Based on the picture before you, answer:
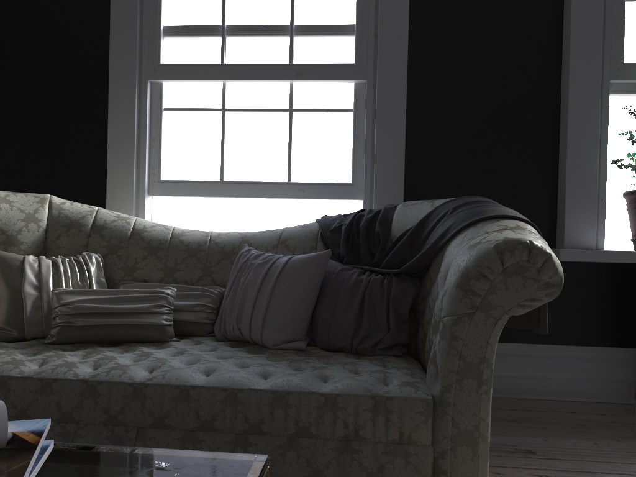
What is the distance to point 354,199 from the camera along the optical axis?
11.1ft

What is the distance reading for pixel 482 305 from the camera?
5.72 ft

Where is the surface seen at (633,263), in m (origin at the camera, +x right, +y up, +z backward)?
(1.90, -0.08, -3.31)

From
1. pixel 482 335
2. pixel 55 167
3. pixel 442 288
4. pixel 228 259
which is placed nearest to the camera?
pixel 482 335

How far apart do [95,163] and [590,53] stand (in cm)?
311

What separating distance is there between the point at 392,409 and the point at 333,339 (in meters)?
0.60

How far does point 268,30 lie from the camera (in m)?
3.40

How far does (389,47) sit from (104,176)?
198 cm

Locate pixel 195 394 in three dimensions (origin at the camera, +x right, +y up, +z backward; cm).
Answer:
(-41, -49, -185)

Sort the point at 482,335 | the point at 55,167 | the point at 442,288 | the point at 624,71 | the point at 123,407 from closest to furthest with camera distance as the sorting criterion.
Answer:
1. the point at 482,335
2. the point at 123,407
3. the point at 442,288
4. the point at 624,71
5. the point at 55,167

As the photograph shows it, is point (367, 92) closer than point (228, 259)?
No

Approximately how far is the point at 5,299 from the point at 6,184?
155 cm

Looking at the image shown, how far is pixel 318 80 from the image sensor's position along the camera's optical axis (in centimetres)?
335

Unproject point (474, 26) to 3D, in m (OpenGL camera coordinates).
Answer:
(0.96, 1.37, -3.37)

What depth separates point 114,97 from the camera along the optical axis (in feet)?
11.3

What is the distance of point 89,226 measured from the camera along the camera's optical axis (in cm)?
288

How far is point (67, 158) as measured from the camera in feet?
11.8

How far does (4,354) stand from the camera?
211 centimetres

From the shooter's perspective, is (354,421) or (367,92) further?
(367,92)

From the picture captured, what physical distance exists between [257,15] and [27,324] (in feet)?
7.30

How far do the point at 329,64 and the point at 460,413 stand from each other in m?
2.32

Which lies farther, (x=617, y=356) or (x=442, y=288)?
(x=617, y=356)

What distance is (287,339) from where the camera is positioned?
7.70ft
